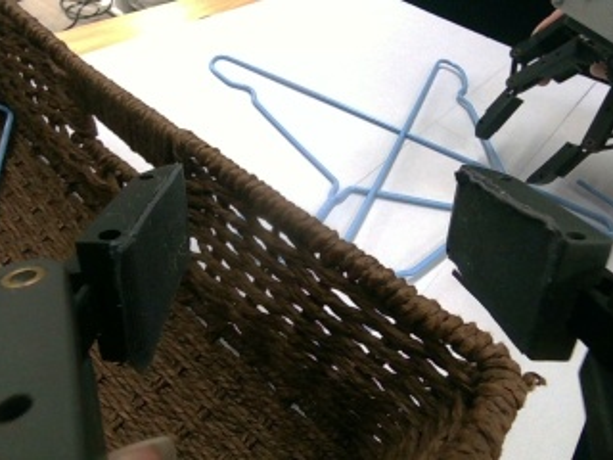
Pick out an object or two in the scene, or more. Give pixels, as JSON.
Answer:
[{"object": "crossed hangers", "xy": [395, 156]}]

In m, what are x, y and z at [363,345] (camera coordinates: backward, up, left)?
(-0.152, -0.042, -0.020)

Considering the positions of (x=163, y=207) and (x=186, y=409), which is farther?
(x=186, y=409)

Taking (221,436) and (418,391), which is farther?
(221,436)

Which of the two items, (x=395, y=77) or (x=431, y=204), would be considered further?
(x=395, y=77)

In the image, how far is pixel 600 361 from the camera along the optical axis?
75mm

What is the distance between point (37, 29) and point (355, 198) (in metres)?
0.225

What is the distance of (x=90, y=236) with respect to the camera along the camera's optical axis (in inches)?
2.94

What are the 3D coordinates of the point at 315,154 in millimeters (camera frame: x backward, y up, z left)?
(-353, 64, -7)

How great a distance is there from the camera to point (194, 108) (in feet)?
1.215

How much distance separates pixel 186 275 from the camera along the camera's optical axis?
8.49 inches

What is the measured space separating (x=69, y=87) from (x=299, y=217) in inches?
6.11

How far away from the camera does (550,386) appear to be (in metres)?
0.245

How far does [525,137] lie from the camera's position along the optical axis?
416 millimetres

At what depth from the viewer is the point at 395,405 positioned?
153mm

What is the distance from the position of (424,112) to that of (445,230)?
0.160m

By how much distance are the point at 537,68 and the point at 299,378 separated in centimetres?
28.5

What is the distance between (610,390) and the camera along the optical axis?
7.1 cm
